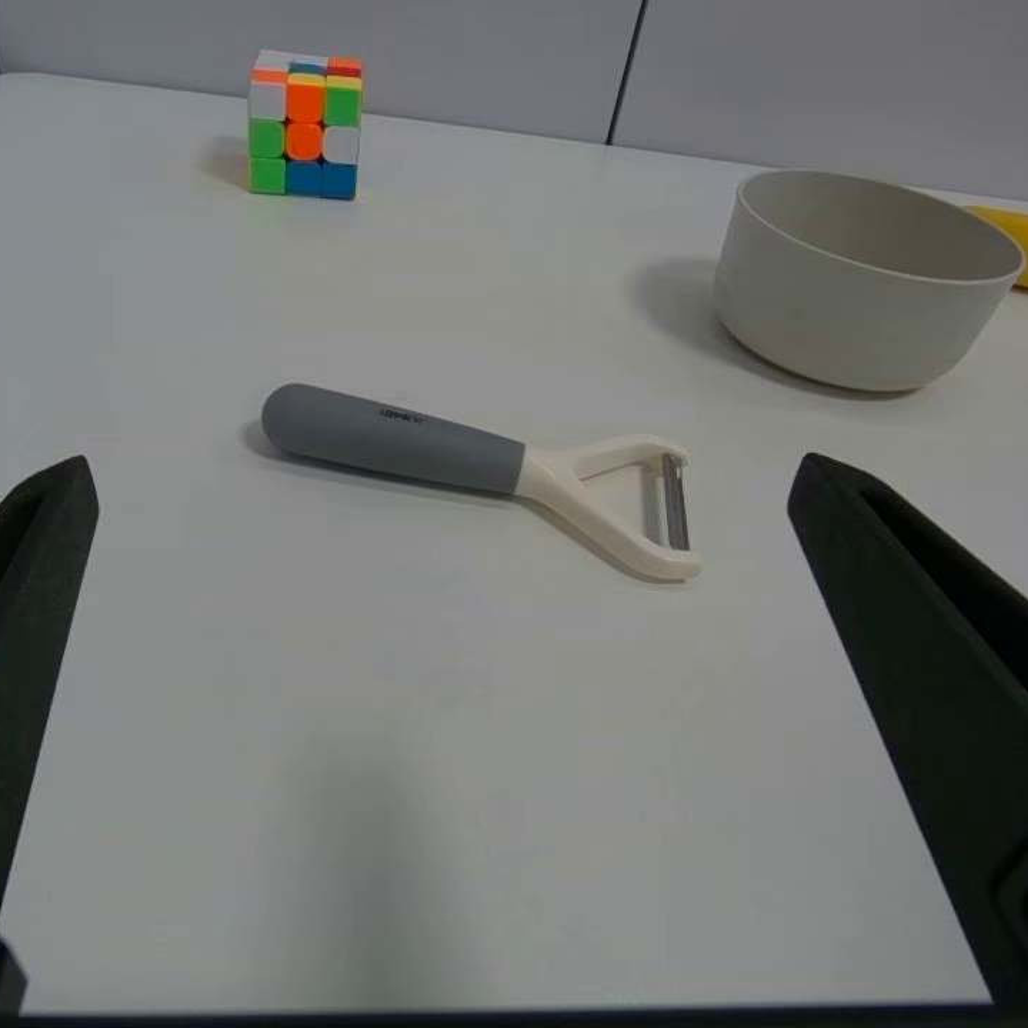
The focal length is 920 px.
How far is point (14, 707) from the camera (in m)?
0.090
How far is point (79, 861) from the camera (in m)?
0.195
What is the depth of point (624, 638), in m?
0.261
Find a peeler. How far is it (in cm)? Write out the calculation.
Pixel: (344, 430)
Opposite edges: (293, 383), (685, 519)
Apparent size = √((685 − 293)² + (519 − 383)²) = 415 px
Real size ≈ 13.7 cm
Depth = focal length × real size ÷ apparent size = 920 × 13.7 ÷ 415 = 30.4 cm
